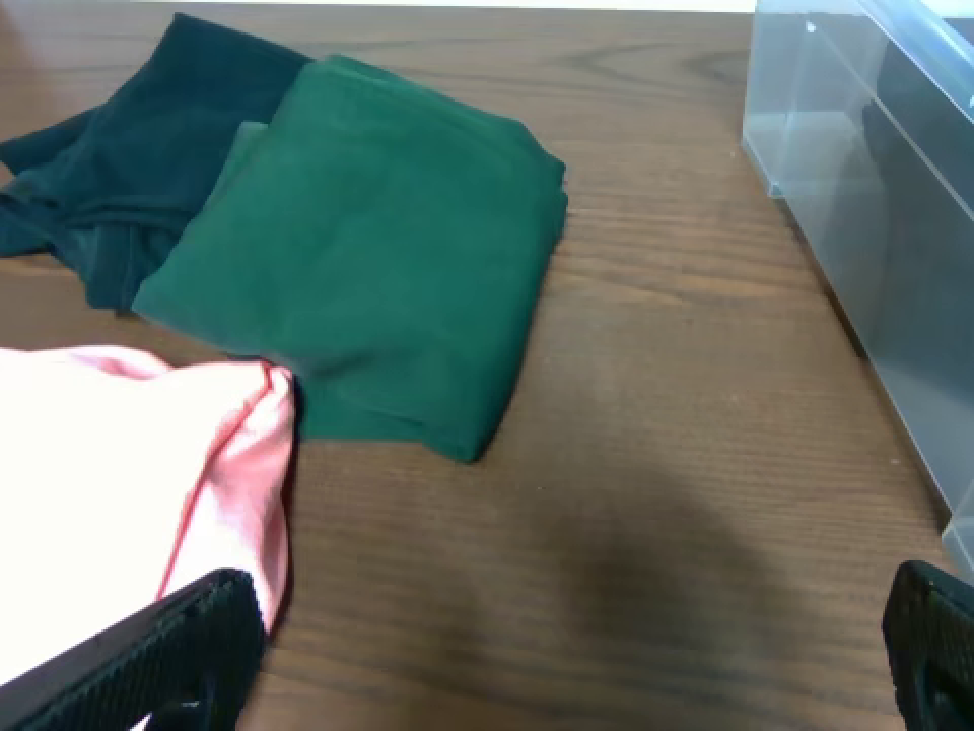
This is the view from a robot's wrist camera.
Operator: Which way should the wrist camera pan, right or left, to push the pink garment at column 94, row 457 out of the image soonest?
Robot: Right
Operator: Suppose the left side of the image were blacked out. Would the part of the pink garment at column 94, row 457 be hidden?
Robot: Yes
